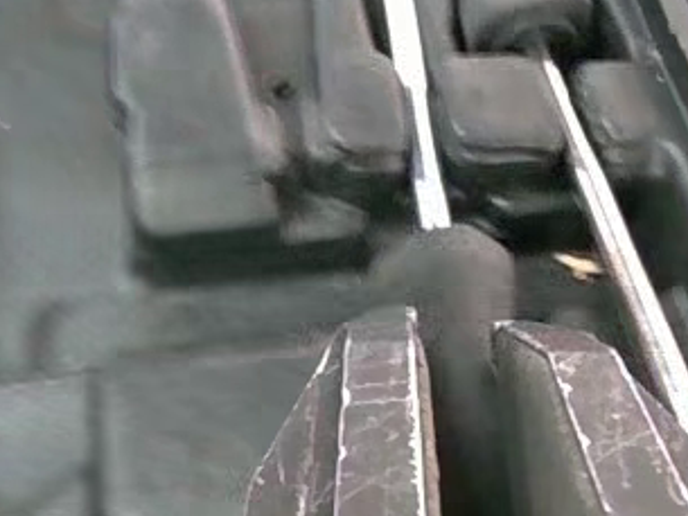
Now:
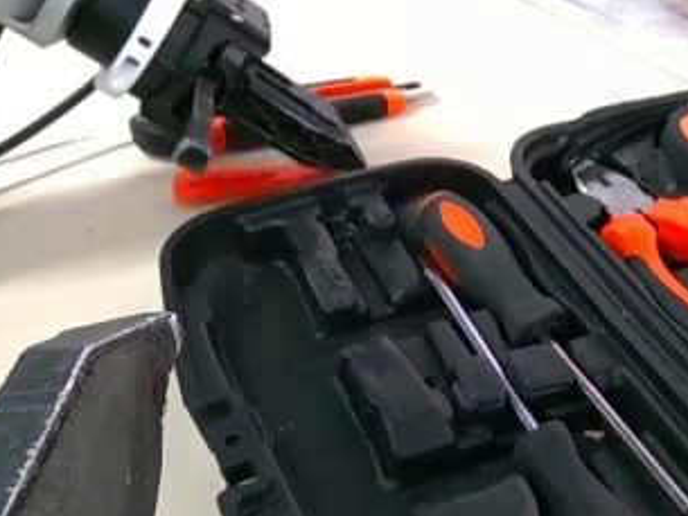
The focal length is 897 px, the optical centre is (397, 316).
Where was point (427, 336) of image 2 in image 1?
[309, 2]
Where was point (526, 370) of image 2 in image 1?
[466, 104]
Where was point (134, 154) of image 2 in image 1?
out of view
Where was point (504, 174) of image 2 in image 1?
out of view
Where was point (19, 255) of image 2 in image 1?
out of view
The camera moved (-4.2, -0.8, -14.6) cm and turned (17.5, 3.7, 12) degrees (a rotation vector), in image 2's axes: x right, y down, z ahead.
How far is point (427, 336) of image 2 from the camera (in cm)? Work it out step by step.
Same point in image 1: (309, 2)
Lens distortion: small
Corrected for the turn = (309, 2) rotated by (-17.5, -3.7, -12) degrees = (223, 314)
Shift in x = 223 - 427 = -204 px
Pixels from centre = 223 - 397 = -174 px
Depth = (focal length * move right - pixels from centre * move ahead) / shift = (897 * (-4.2) - (-174) * (-14.6)) / (-204) = (-3767.4 - 2540.4) / (-204) = -6307.8 / (-204) = 30.9 cm
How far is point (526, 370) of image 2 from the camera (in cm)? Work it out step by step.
Same point in image 1: (466, 104)
Lens distortion: small
Corrected for the turn = (466, 104) rotated by (-17.5, -3.7, -12) degrees = (391, 377)
Shift in x = 391 - 526 = -135 px
Pixels from centre = 391 - 397 = -6 px
Depth = (focal length * move right - pixels from centre * move ahead) / shift = (897 * (-4.2) - (-6) * (-14.6)) / (-135) = (-3767.4 - 87.6) / (-135) = -3855 / (-135) = 28.6 cm
